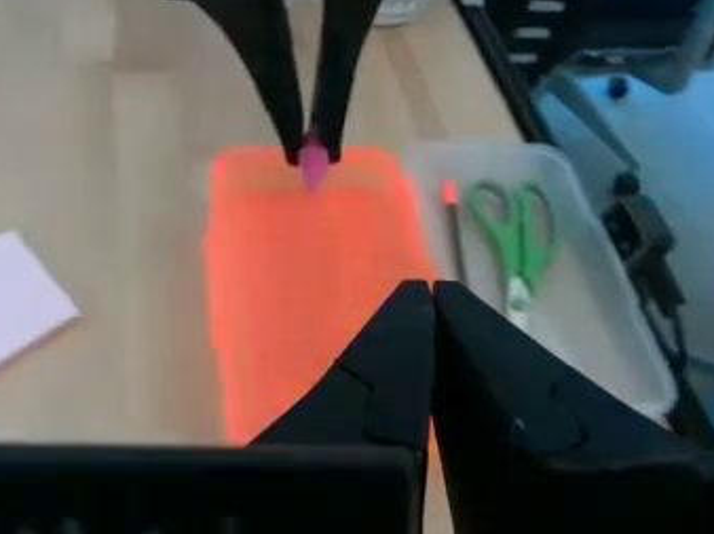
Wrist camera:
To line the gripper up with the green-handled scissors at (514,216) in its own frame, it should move 9.9 cm right and 13.6 cm down.
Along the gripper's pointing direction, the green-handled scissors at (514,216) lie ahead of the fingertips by 38.2 cm.
